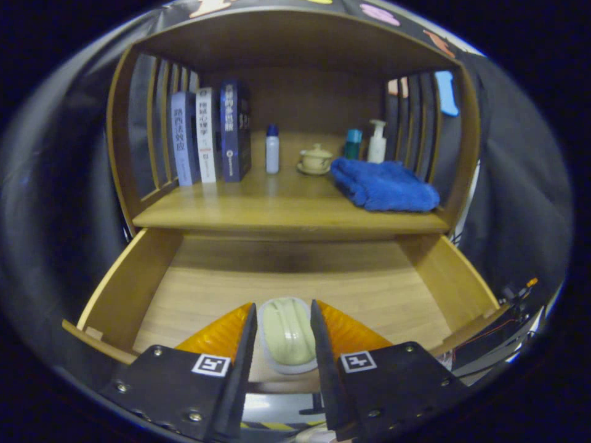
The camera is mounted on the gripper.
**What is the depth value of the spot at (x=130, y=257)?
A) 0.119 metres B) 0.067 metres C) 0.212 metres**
C

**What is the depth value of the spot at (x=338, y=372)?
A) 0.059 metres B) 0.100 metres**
A

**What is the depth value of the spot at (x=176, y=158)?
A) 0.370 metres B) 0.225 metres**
A

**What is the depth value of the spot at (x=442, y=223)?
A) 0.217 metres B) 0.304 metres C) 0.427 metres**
B

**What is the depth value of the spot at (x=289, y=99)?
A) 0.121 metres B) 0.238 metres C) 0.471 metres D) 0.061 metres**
C

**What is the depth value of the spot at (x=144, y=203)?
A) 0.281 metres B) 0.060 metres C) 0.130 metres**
A

